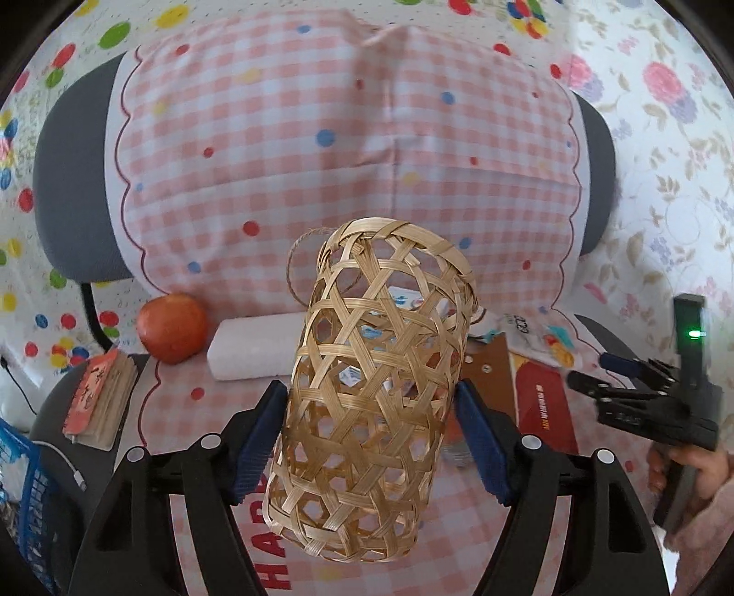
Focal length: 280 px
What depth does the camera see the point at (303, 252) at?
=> 9.9in.
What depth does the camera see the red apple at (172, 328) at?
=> 9.0in.
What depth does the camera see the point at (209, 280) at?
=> 9.9in.
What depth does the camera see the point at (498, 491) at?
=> 2.4in.
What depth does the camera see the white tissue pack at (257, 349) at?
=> 9.2in.
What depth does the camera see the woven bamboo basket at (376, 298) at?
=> 4.6in.
